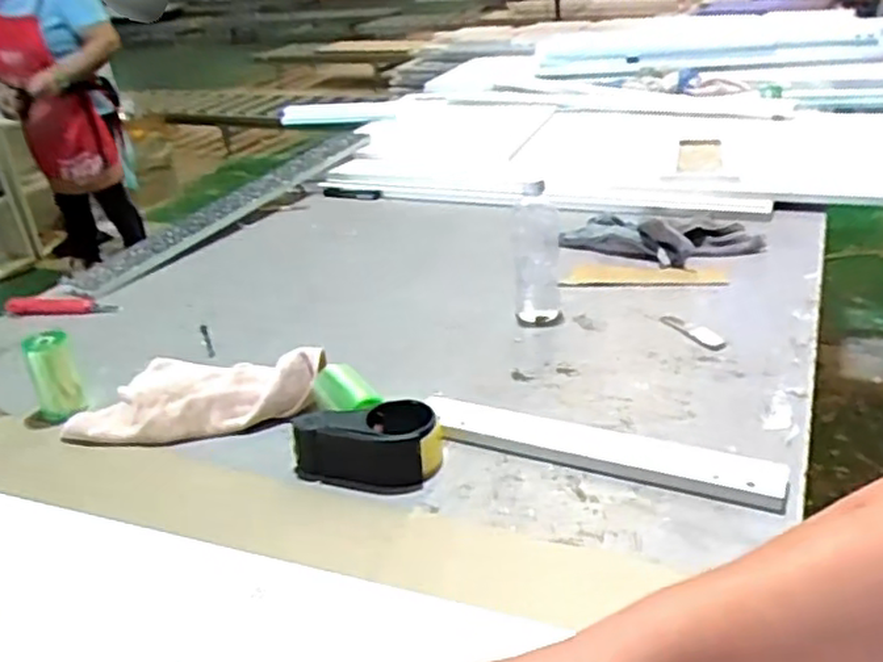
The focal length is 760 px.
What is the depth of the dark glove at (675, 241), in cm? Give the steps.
Edge pixels: (559, 235), (765, 246)
Real size: about 33.4 cm
Size in pixels = sqrt((765 - 559)^2 + (246 - 235)^2) = 206 px
Distance from the camera = focal length * real size / size in pixels = 760 * 33.4 / 206 = 123.2 cm
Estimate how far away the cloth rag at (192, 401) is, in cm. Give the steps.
Edge pixels: (64, 422), (310, 403)
Real size: about 29.6 cm
Size in pixels = sqrt((310 - 64)^2 + (422 - 403)^2) = 247 px
Distance from the camera = focal length * real size / size in pixels = 760 * 29.6 / 247 = 91.1 cm
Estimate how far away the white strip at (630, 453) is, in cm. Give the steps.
Edge pixels: (439, 420), (789, 487)
Real size: about 37.8 cm
Size in pixels = sqrt((789 - 439)^2 + (487 - 420)^2) = 356 px
Distance from the camera = focal length * real size / size in pixels = 760 * 37.8 / 356 = 80.7 cm
